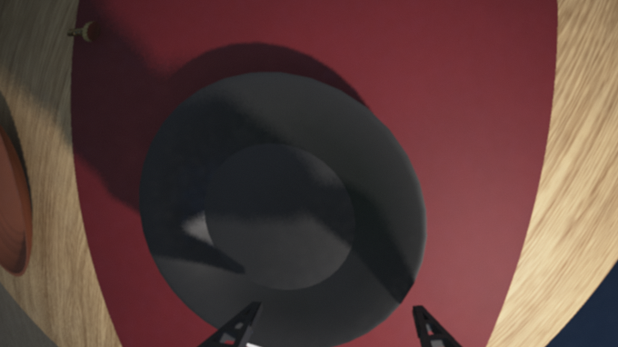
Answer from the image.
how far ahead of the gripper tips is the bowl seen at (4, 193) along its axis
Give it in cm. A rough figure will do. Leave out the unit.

2

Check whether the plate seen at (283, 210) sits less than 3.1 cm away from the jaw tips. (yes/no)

no

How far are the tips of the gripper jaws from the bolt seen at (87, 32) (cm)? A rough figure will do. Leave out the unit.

21

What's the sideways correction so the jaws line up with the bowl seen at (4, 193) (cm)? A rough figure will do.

31 to the left

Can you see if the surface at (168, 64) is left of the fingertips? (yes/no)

yes

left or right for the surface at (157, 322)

left

